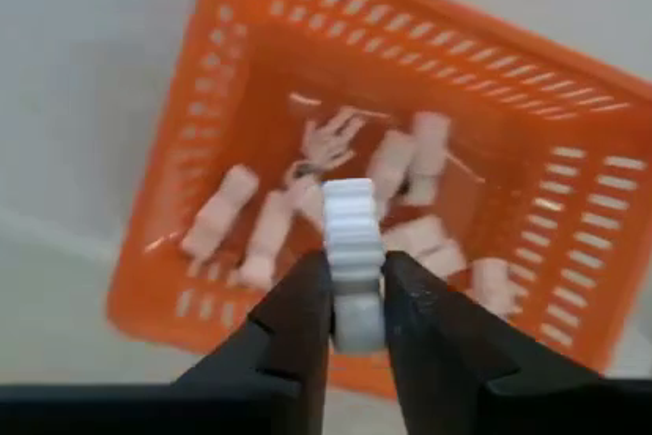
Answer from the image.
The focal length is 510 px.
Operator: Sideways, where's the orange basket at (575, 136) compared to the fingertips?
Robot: right: 0.085 m
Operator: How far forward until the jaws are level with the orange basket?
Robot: 0.090 m
